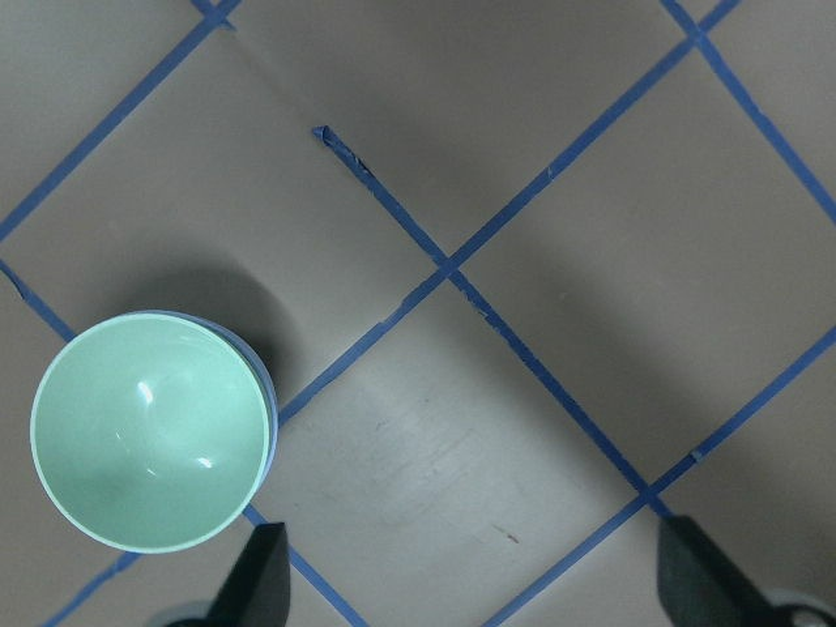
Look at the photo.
Please estimate how far the green bowl at pixel (152, 412) lies ahead of the gripper tips along its pointing axis.
[A] 17.6 cm
[B] 45.4 cm
[C] 28.2 cm
[C] 28.2 cm

Quick one: is the green bowl at pixel (152, 412) leftward of the tool tip?
[A] No
[B] Yes
[B] Yes

